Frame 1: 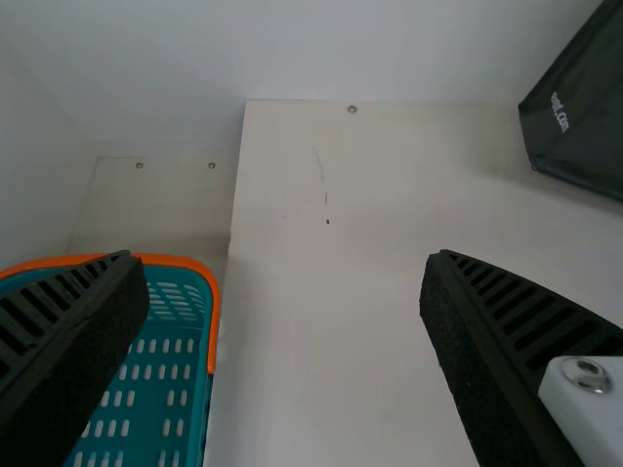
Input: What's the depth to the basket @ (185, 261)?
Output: 425 mm.
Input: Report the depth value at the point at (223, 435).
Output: 392 mm.
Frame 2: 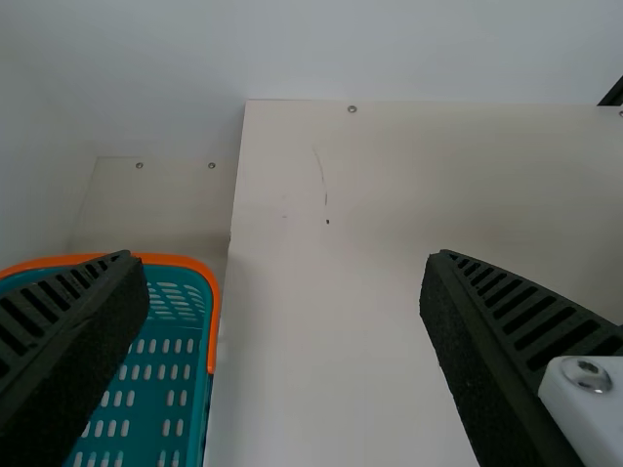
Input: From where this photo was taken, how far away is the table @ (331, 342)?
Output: 436 mm.
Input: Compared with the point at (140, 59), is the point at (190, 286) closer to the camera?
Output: Yes.
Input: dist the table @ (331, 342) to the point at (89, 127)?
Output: 570 mm.
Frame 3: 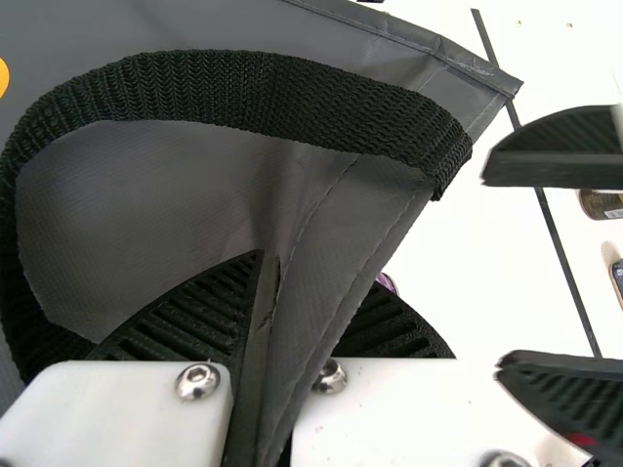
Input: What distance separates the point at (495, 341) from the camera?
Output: 433 mm.
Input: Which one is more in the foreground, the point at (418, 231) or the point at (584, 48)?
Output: The point at (418, 231).
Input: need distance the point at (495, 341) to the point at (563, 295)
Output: 142 mm.
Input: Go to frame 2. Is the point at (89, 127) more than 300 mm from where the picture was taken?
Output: Yes.
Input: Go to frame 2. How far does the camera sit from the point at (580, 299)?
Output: 463 mm.
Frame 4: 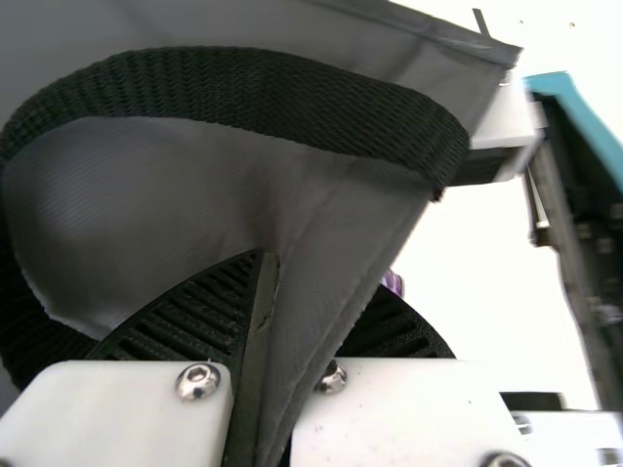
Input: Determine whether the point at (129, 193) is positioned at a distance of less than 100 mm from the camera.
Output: No.
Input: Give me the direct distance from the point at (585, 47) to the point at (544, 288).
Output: 440 mm.
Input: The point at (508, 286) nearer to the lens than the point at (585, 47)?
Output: Yes.
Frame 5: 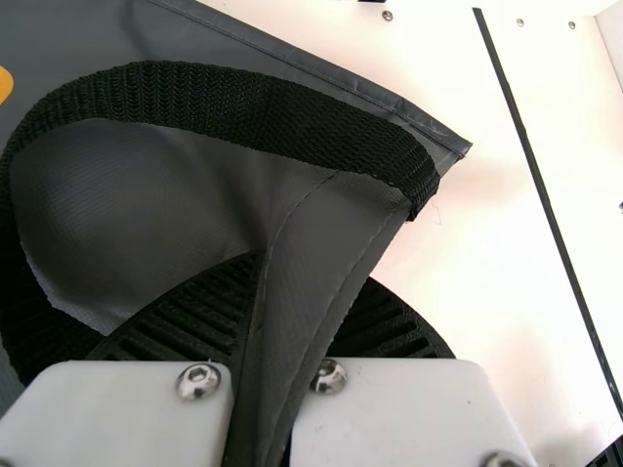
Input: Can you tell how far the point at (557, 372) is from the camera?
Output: 463 mm.
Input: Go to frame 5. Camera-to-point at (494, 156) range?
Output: 488 mm.
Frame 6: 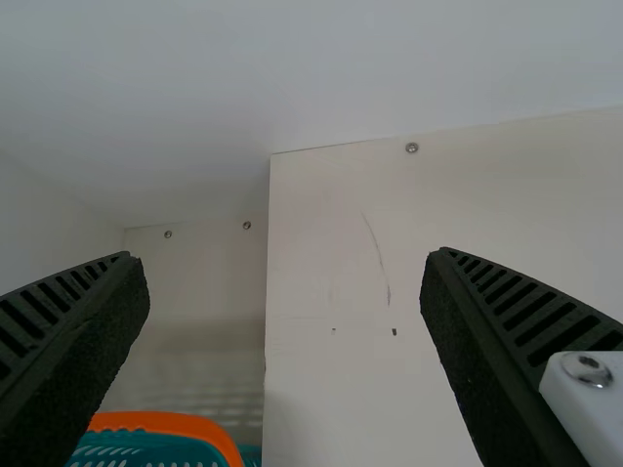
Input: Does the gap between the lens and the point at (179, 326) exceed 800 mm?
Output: No.
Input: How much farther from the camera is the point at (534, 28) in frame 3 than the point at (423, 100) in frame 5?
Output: 126 mm.
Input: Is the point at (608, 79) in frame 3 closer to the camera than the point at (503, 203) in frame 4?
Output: No.
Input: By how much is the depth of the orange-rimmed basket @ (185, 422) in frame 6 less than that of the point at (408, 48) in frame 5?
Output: 134 mm.
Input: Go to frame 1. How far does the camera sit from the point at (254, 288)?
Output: 463 mm.
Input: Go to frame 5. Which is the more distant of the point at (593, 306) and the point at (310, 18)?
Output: The point at (593, 306).
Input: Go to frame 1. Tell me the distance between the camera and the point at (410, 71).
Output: 560 mm.
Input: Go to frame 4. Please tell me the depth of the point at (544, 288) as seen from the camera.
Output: 481 mm.
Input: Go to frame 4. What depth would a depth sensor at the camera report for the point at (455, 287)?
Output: 422 mm.
